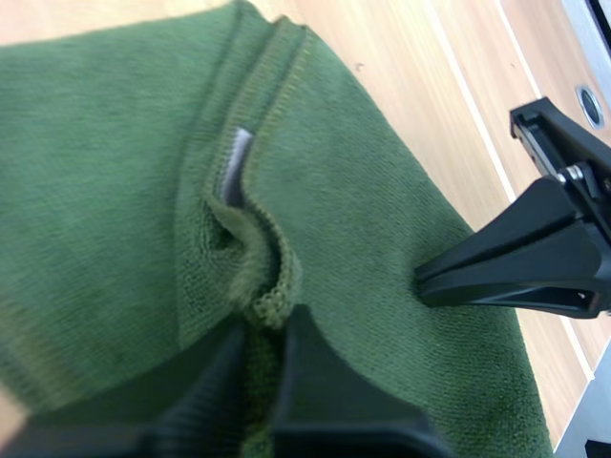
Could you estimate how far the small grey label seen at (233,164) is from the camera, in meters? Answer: 0.139 m, roughly.
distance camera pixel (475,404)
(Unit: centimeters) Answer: Roughly 16.1 cm from the viewpoint.
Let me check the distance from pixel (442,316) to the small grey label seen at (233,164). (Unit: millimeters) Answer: About 118 mm, straight-line.
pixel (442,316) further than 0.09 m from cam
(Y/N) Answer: Y.
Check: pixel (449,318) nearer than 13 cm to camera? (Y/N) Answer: N.
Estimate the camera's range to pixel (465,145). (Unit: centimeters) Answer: The camera is 30.2 cm from pixel (465,145).
